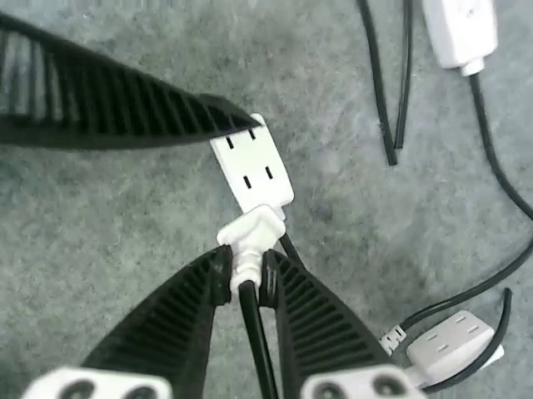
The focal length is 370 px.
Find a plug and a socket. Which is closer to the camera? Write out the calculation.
Plug: pixel (254, 229), depth ~ 14.6 cm
Socket: pixel (251, 166), depth ~ 19.0 cm
Depths: 14.6 < 19.0
Answer: plug
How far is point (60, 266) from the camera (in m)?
0.20
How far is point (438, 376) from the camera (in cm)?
21.5
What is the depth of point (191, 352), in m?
0.09
